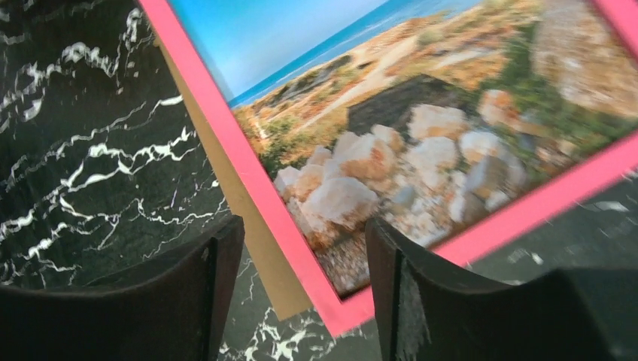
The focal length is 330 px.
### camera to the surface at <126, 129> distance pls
The surface at <126, 129> sits about 32.3 cm away.

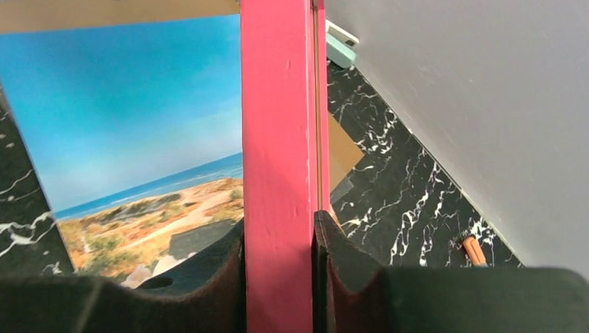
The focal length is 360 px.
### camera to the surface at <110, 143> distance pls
The surface at <110, 143> sits about 39.2 cm away.

